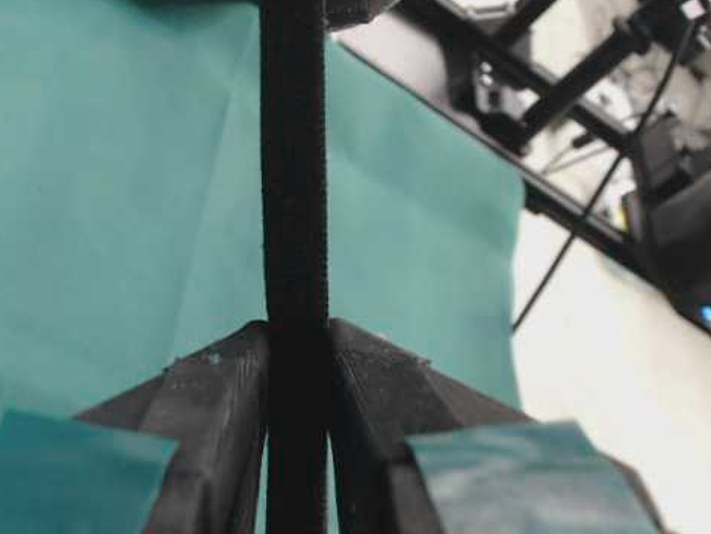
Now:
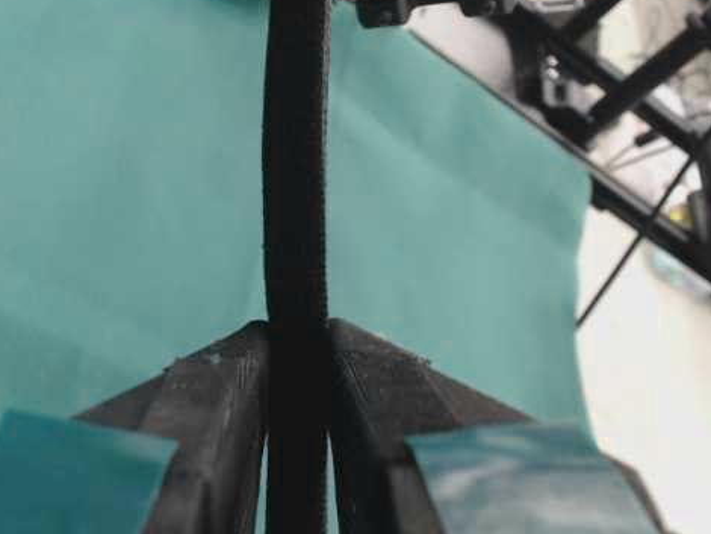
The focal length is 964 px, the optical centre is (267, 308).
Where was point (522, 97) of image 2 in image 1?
[456, 105]
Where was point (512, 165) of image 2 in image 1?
[445, 173]
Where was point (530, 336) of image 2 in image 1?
[465, 343]
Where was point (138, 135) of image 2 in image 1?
[62, 156]
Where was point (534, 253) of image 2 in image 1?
[469, 260]
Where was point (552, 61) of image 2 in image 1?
[486, 67]
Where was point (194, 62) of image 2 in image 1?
[120, 80]
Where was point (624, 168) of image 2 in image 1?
[560, 171]
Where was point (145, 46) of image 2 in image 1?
[70, 65]
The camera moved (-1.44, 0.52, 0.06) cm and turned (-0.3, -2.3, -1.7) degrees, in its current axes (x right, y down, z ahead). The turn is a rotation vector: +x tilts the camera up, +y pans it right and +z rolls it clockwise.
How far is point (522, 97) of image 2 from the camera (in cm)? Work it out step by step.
Match in image 1: (456, 105)
Lens distortion: small
Corrected for the turn = (456, 105) rotated by (0.3, 2.3, 1.7) degrees = (503, 104)
Shift in x = 503 - 522 = -19 px
Pixels from centre = 503 - 267 = 236 px
Depth = (focal length · move right - pixels from centre · move ahead) / shift = (964 · (-1.44) - 236 · 0.06) / (-19) = (-1388.16 - 14.16) / (-19) = -1402.32 / (-19) = 73.8 cm
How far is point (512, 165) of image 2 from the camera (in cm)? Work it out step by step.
Match in image 1: (445, 173)
Lens distortion: small
Corrected for the turn = (445, 173) rotated by (0.3, 2.3, 1.7) degrees = (490, 173)
Shift in x = 490 - 512 = -22 px
Pixels from centre = 490 - 267 = 223 px
Depth = (focal length · move right - pixels from centre · move ahead) / shift = (964 · (-1.44) - 223 · 0.06) / (-22) = (-1388.16 - 13.38) / (-22) = -1401.54 / (-22) = 63.7 cm
